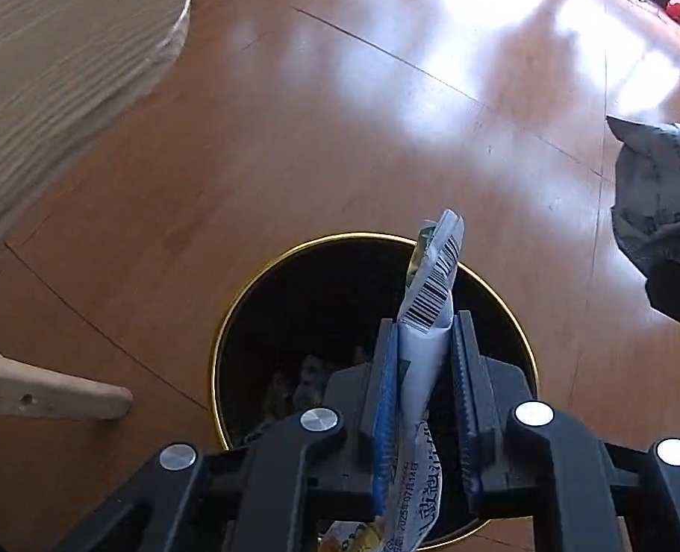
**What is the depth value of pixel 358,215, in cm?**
69.9 cm

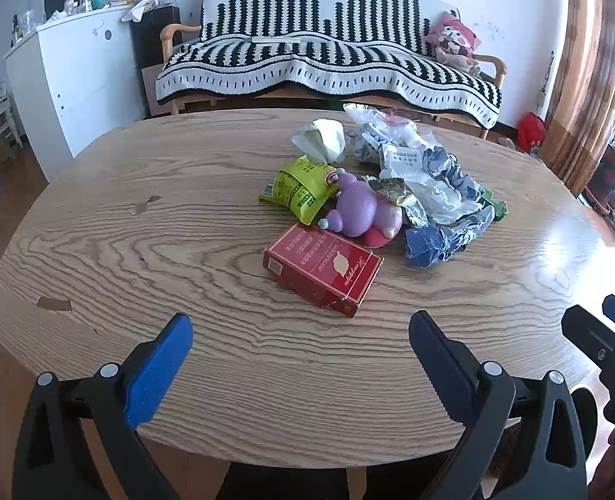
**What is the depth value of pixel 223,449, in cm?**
13.9 cm

